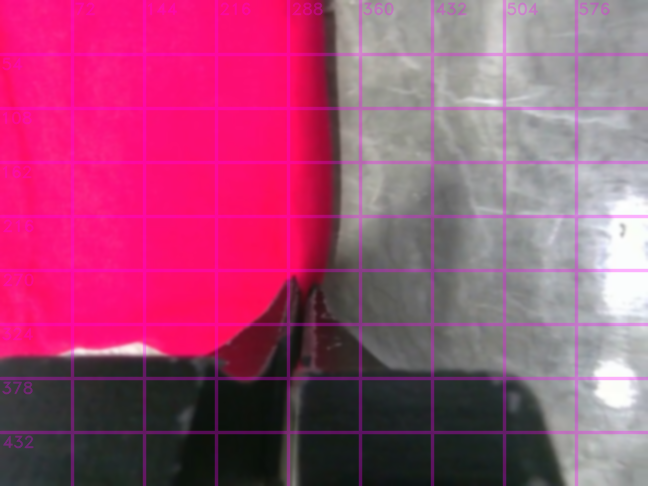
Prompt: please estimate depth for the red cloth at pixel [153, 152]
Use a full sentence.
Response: From where the picture was taken, the red cloth at pixel [153, 152] is about 16.2 centimeters away.

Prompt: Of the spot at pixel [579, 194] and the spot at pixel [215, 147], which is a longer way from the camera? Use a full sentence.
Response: Comparing how far the spot at pixel [579, 194] and the spot at pixel [215, 147] are from the camera, the farther is the spot at pixel [215, 147].

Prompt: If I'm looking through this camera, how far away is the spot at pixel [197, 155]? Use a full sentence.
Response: Along the camera's viewing axis, the spot at pixel [197, 155] is 15.6 centimeters out.

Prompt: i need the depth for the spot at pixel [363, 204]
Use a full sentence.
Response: From the viewpoint of this photo, the spot at pixel [363, 204] is 14.1 centimeters away.

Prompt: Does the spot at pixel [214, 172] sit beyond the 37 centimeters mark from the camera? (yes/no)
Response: no

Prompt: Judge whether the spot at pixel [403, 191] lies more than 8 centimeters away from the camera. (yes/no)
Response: yes

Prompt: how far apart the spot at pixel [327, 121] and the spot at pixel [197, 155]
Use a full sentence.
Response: Measured point to point, the spot at pixel [327, 121] and the spot at pixel [197, 155] are 5.4 centimeters apart.

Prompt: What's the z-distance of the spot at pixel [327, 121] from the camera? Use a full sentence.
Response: The z-distance from the camera to the spot at pixel [327, 121] is 14.0 centimeters.

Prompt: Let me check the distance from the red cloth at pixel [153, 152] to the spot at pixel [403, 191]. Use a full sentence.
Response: The actual distance between the red cloth at pixel [153, 152] and the spot at pixel [403, 191] is close to 10.3 centimeters.

